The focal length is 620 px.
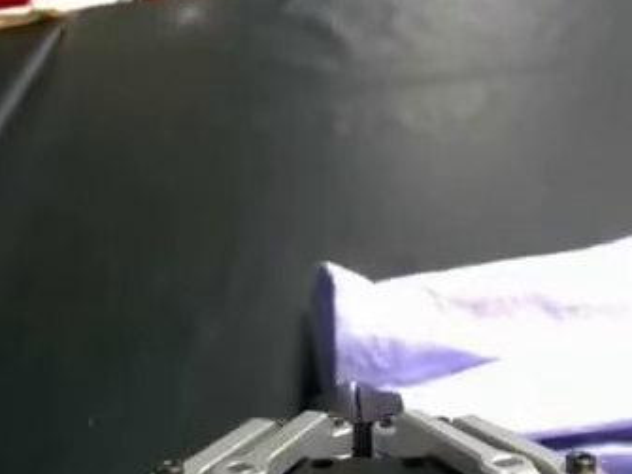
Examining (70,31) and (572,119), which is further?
(70,31)

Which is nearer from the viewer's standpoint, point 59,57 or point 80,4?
point 59,57

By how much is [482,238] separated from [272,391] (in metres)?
0.136

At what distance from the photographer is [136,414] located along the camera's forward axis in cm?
27.1

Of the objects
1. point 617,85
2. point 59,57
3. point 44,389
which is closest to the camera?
point 44,389

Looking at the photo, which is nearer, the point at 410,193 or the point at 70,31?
the point at 410,193

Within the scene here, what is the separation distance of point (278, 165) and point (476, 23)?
22.3cm

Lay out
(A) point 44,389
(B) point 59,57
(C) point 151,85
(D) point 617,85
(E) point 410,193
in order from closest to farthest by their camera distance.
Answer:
(A) point 44,389, (E) point 410,193, (D) point 617,85, (C) point 151,85, (B) point 59,57

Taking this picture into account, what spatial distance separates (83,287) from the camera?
332 millimetres

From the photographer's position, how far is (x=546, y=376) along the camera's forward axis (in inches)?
9.84

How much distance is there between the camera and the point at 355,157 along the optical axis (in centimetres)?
38.7

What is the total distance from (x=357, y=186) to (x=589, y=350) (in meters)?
0.163

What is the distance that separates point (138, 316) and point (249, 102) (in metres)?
0.196

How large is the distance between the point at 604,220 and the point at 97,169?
1.024 feet

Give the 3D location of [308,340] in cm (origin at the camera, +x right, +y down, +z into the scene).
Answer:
(-0.3, 4.8, 28.9)

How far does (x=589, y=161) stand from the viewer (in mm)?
358

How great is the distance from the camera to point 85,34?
56.6cm

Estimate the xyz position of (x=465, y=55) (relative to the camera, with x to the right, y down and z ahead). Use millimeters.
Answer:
(111, -135, 461)

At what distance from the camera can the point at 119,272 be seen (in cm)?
33.8

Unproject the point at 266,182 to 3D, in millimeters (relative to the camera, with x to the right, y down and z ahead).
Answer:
(-30, -33, 380)

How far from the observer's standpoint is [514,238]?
321 mm

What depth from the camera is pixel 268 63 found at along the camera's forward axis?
1.596 feet

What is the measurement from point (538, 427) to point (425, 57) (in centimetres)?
30.8
